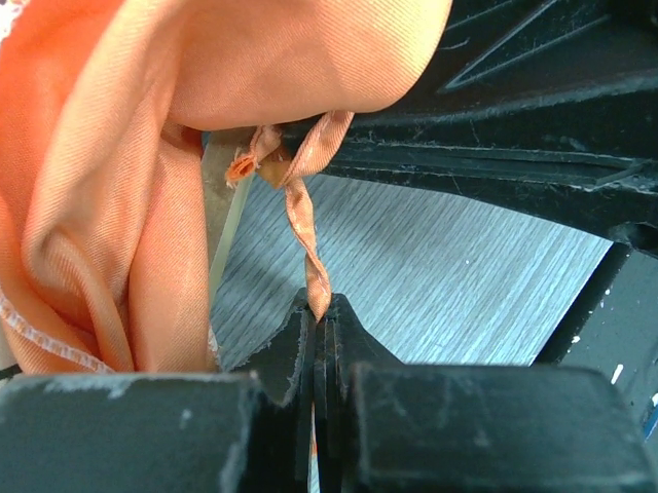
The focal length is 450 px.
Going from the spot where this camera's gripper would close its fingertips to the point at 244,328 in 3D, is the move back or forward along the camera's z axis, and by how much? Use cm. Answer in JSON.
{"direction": "forward", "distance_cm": 4.5}

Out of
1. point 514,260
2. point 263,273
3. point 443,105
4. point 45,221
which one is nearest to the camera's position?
point 45,221

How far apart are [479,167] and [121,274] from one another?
0.08 meters

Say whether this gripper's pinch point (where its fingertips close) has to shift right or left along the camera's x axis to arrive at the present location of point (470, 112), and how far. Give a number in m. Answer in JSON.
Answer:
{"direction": "right", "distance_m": 0.029}

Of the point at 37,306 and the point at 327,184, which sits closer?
the point at 37,306

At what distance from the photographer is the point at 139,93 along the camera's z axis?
7.0 centimetres

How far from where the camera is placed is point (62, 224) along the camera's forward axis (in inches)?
2.89

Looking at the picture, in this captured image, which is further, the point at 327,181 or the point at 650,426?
the point at 650,426

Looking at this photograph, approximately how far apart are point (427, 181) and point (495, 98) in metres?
0.02

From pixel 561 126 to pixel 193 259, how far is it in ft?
0.25

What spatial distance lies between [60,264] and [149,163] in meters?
0.02

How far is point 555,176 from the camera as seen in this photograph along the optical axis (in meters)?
0.09

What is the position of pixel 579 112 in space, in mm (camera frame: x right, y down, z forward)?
(44, -23, 77)

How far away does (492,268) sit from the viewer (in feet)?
0.72

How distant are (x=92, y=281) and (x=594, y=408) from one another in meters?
0.08

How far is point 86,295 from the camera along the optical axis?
0.08m

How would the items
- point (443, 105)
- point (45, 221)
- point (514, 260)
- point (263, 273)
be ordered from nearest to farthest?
point (45, 221) < point (443, 105) < point (263, 273) < point (514, 260)

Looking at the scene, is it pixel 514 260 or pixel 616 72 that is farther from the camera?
pixel 514 260

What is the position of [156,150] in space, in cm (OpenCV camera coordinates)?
(-3.2, -1.8, 8.2)

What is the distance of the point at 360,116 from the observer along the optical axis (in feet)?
0.31

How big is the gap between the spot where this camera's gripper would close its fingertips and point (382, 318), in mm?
65

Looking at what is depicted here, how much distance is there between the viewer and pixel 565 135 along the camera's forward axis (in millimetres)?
81

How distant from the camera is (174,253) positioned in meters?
0.09

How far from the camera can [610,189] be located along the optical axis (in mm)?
85

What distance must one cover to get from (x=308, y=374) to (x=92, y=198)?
50 mm

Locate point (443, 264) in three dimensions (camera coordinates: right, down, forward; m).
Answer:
(0.055, 0.009, 0.214)

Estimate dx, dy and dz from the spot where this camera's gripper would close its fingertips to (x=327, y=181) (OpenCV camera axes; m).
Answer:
(0.001, -0.049, 0.056)
